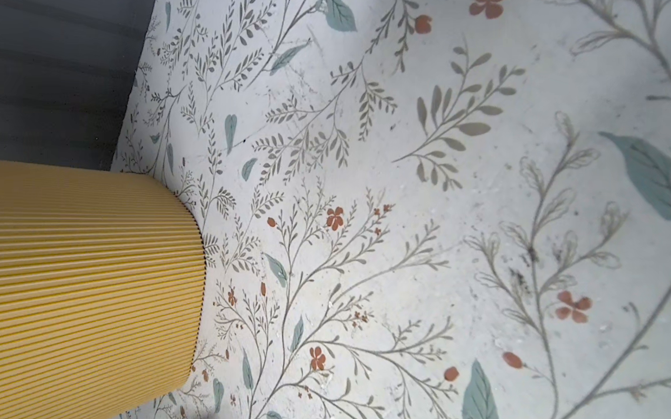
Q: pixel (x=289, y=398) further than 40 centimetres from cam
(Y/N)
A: N
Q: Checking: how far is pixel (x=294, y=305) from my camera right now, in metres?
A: approx. 0.276 metres
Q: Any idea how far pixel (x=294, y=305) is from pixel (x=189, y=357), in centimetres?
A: approx. 17.2 centimetres
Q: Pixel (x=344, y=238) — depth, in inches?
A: approx. 9.6 inches
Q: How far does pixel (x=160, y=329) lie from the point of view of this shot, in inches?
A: approx. 13.2 inches
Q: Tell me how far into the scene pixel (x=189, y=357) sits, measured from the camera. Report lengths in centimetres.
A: approx. 37.6 centimetres
